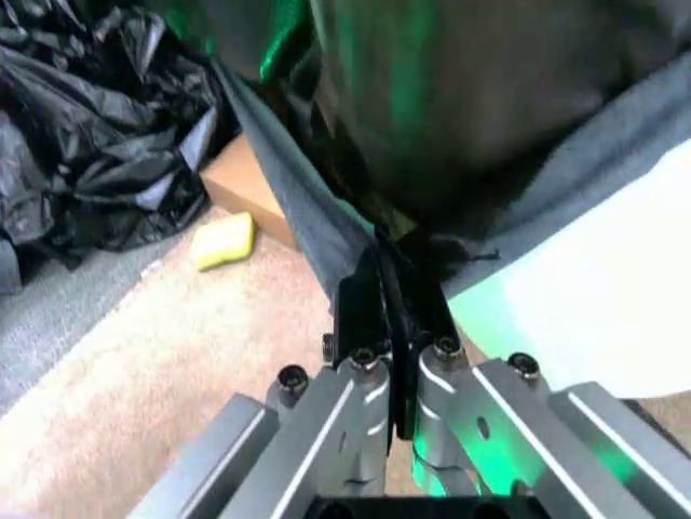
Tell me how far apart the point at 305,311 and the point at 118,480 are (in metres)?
0.287

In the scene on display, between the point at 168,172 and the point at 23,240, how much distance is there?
27.9 centimetres

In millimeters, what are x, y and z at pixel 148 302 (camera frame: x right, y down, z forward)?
(-346, 56, 627)

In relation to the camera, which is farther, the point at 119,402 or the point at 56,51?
the point at 56,51

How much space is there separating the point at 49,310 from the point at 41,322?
2.2 centimetres

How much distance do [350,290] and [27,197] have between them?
0.828 meters

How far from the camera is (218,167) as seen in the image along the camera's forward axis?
726 millimetres

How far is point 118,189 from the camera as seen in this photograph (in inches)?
28.92

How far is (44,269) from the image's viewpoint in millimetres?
767

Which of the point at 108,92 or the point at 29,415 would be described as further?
the point at 108,92

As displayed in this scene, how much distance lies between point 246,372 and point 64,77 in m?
0.613

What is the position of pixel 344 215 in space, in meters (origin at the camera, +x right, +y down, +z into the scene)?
(0.001, -0.013, 0.137)

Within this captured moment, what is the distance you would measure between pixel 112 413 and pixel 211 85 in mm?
505

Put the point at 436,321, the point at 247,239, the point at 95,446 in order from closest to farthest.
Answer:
1. the point at 436,321
2. the point at 95,446
3. the point at 247,239

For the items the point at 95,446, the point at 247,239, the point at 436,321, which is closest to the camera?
the point at 436,321

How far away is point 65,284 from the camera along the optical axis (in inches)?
28.33

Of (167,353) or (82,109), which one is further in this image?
(82,109)

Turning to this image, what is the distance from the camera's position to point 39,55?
0.709 meters

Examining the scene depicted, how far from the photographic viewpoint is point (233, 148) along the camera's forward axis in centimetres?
75.4

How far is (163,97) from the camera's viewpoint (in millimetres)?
715

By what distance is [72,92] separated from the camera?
703 millimetres

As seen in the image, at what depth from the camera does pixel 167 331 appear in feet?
1.879

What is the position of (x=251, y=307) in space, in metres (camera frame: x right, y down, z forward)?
(-0.144, 0.056, 0.561)
